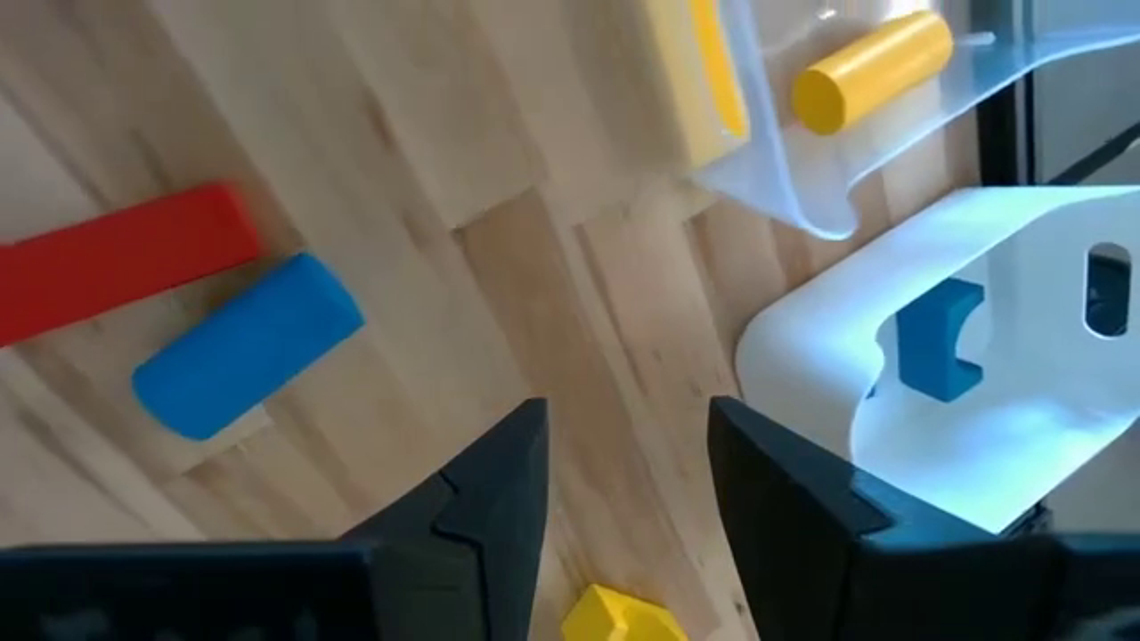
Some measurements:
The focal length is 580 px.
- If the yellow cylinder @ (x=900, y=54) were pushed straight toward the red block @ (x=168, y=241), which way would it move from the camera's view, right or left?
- Left
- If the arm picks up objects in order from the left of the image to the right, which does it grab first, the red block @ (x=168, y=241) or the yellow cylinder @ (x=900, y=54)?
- The red block
